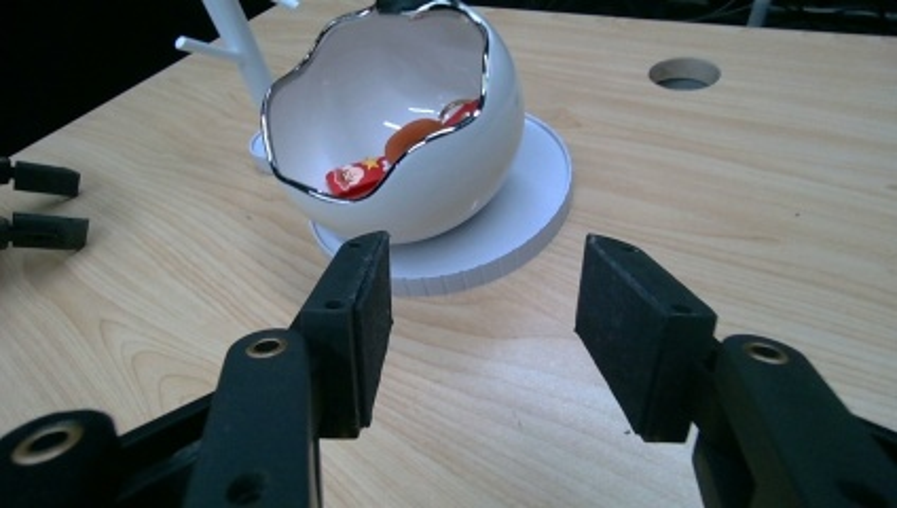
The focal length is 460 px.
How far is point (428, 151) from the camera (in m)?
0.188
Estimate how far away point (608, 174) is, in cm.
28.7
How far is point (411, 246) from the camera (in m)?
0.256
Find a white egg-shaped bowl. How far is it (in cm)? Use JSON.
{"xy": [394, 64], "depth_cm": 27.5}
